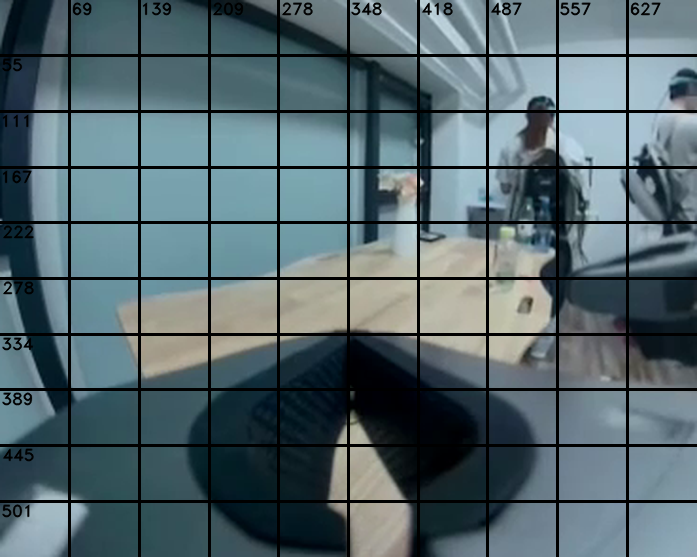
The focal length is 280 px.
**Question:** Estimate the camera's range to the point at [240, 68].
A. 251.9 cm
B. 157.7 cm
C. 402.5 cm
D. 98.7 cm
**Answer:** D.

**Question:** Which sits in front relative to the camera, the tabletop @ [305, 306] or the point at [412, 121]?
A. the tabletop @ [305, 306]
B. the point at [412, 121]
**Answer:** A.

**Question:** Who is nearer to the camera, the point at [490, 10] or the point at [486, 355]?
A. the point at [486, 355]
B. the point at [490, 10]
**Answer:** A.

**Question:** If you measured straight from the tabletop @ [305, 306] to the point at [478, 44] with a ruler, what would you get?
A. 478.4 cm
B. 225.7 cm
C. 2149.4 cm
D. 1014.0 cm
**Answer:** B.

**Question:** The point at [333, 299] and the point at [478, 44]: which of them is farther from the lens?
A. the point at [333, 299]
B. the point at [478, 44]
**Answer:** B.

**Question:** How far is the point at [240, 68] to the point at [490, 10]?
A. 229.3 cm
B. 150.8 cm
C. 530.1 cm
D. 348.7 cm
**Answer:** B.

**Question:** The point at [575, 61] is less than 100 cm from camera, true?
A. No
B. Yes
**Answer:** A.

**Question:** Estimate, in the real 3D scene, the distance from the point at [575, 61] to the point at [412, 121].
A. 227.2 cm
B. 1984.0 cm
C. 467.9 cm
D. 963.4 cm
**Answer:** A.

